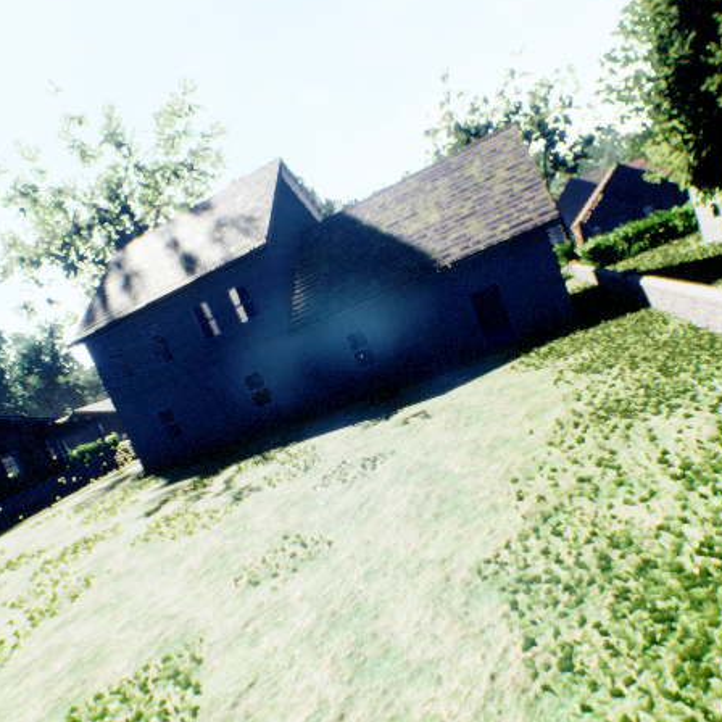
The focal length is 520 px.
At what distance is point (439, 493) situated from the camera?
7525 millimetres

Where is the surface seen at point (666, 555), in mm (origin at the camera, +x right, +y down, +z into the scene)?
(2472, 1577, 4128)

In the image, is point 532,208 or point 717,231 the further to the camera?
point 717,231

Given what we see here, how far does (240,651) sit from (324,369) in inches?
617

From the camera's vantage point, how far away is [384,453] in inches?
423

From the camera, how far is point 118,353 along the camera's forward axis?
24.0m

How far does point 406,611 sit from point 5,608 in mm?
10413

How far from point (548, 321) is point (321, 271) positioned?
31.2ft

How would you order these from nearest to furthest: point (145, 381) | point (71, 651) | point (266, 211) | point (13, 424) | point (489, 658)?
point (489, 658) < point (71, 651) < point (266, 211) < point (145, 381) < point (13, 424)

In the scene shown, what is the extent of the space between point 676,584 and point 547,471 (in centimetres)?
307

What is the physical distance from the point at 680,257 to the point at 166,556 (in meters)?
23.7

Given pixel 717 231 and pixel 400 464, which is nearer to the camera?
pixel 400 464

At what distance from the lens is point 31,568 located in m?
13.7

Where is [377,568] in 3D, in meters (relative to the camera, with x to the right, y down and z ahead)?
(0.20, 2.47, 6.02)

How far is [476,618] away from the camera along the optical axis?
4.42 m

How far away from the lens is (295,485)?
440 inches

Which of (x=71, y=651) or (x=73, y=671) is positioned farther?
(x=71, y=651)

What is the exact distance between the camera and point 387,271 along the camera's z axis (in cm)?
1988

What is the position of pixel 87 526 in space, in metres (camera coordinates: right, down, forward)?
(-9.00, 5.45, 16.60)

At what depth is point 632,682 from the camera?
3191 millimetres

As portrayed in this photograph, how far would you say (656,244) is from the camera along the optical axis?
33.2 m

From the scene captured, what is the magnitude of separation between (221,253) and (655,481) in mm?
19350

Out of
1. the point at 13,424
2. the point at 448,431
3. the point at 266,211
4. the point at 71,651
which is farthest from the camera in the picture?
the point at 13,424
